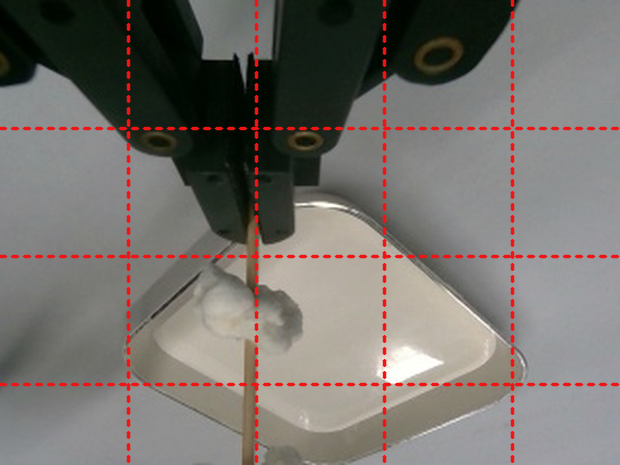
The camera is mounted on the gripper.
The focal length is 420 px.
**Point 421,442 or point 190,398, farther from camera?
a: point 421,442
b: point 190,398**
a

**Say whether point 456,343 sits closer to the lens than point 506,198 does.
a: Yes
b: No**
b

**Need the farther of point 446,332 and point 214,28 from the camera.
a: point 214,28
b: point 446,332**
b

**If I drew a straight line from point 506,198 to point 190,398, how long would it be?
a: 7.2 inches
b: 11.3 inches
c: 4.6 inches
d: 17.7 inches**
a

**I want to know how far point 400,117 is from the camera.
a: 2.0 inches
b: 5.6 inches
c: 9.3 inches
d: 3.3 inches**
b

